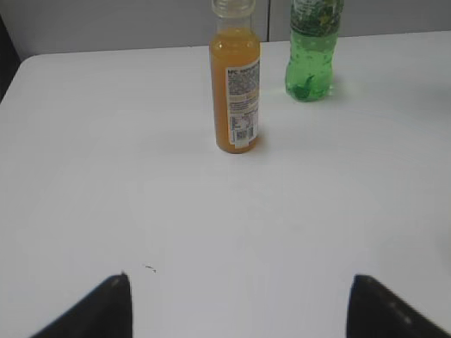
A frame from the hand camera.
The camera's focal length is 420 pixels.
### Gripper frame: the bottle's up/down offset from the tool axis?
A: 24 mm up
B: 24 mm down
A

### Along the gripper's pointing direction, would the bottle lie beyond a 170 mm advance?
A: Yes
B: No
A

